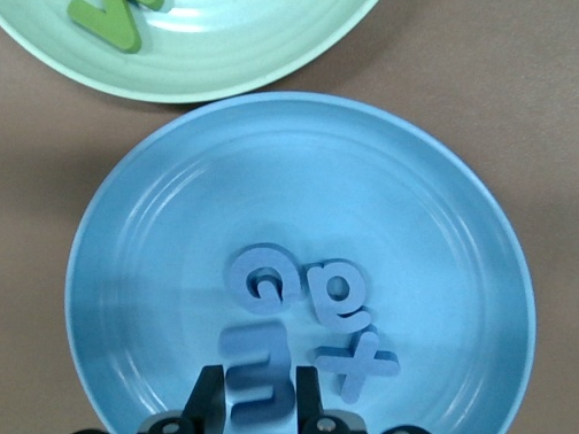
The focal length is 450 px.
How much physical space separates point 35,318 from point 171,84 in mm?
147

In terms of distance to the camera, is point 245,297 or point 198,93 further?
point 245,297

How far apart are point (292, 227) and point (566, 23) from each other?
137 millimetres

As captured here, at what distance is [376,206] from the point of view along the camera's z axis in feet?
0.628

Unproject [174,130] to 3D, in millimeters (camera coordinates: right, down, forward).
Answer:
(-45, -34, 174)

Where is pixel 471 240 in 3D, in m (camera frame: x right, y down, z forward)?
(0.075, 0.010, 0.183)

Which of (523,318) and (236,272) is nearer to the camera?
(523,318)

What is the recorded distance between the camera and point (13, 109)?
0.210 metres

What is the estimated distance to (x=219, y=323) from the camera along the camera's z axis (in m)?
0.212

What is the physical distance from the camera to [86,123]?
0.677 feet

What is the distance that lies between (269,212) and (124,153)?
0.074 metres

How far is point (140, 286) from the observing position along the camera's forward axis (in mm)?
208

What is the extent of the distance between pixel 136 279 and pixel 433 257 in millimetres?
135

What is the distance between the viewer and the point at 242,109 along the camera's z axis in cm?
17.1

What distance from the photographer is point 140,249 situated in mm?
203

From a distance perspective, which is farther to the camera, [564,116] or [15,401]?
[15,401]

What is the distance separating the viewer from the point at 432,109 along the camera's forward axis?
0.187 meters
